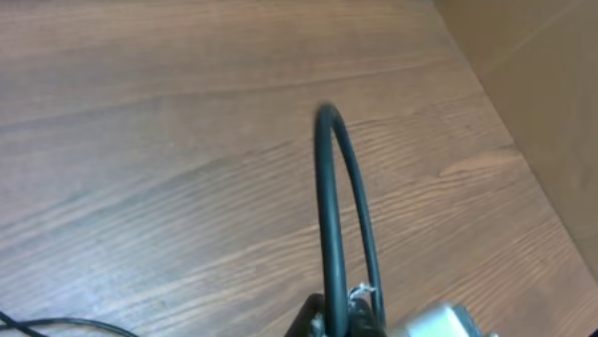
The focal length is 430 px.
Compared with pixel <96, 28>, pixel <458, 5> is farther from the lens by 319 mm.
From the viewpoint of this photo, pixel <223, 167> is 560 mm away.
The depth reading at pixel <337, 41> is 749 mm.
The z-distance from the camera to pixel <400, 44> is 824 mm.
